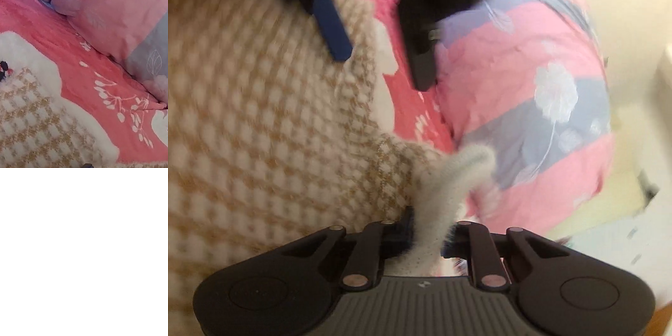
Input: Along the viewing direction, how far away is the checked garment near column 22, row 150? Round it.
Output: 5 inches.
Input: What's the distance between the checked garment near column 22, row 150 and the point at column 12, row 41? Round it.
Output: 7 inches.
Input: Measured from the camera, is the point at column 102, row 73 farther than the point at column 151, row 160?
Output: Yes.
